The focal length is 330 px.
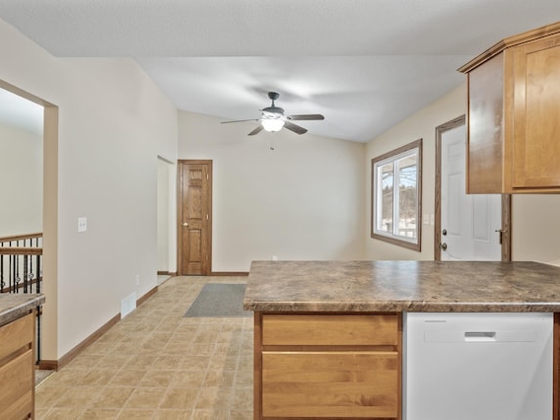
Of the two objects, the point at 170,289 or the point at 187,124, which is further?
the point at 187,124

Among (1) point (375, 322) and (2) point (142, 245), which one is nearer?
(1) point (375, 322)

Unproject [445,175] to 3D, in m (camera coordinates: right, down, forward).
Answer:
(1.69, -0.36, 3.40)

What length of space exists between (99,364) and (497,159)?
3138 millimetres

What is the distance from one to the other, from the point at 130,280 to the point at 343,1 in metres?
3.61

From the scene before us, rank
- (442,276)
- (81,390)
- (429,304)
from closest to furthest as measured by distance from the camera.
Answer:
(429,304), (442,276), (81,390)

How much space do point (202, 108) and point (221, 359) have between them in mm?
4122

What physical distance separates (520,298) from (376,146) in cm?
437

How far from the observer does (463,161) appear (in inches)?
121

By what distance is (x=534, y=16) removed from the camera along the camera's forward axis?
1.77m

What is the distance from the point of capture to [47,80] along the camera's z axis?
242 cm

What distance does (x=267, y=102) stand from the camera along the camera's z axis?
463 cm

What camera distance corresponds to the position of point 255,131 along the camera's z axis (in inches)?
180

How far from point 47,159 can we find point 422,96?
11.4 feet

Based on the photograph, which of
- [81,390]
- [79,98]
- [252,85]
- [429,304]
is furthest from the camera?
[252,85]

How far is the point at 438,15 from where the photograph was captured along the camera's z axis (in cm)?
176

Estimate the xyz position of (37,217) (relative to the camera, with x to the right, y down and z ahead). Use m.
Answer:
(-4.13, 0.13, 5.70)

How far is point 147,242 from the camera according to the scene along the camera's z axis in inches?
178

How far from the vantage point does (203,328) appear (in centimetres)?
342

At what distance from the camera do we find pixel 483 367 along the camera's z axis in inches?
52.3

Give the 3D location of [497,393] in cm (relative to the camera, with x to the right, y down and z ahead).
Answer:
(87, 74, 133)

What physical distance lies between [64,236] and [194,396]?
1600 millimetres

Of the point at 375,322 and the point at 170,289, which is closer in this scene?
the point at 375,322
